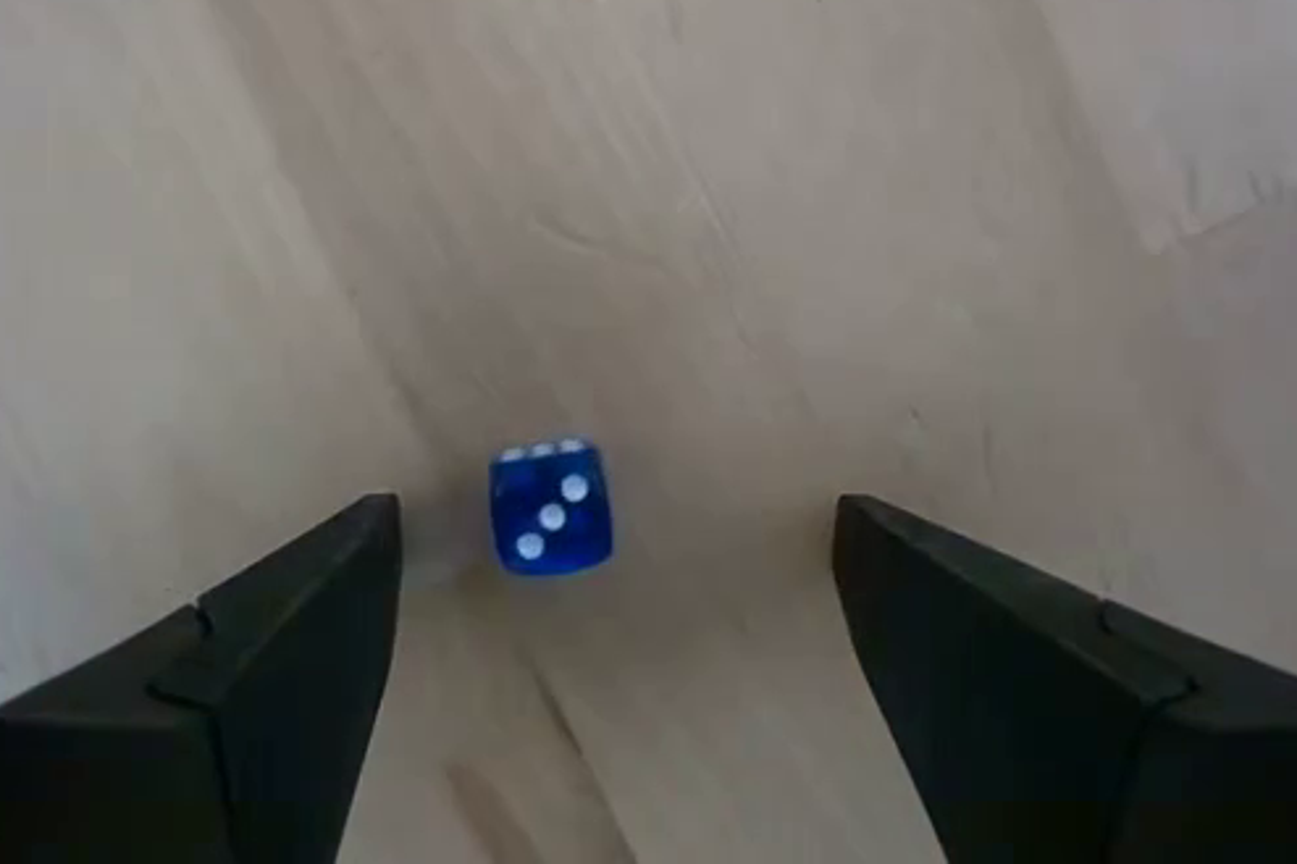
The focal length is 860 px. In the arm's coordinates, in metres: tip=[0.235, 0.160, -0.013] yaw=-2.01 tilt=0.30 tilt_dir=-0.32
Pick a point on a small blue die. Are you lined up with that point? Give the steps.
Small blue die: pixel (547, 492)
Spot straight below the gripper: (632, 532)
Gap right in the image ≈ -0.010 m
Gap up in the image ≈ 0.007 m
Image right, in the arm's axes = (cos(yaw), sin(yaw)) = (cos(-2.01), sin(-2.01)) = (-0.425, -0.905)
Image up, in the arm's axes = (-sin(yaw), cos(yaw)) = (0.905, -0.425)
Move = gap right × image right + gap up × image up = -0.010 × (-0.425, -0.905) + 0.007 × (0.905, -0.425) = (0.011, 0.006) m
Goal = tip + move = (0.235, 0.160) + (0.011, 0.006) = (0.246, 0.166) m
Distance to move = √(0.011² + 0.006²) = 0.013 m
Lined up (within 0.02 m)? 0.013 < 0.02, so yes
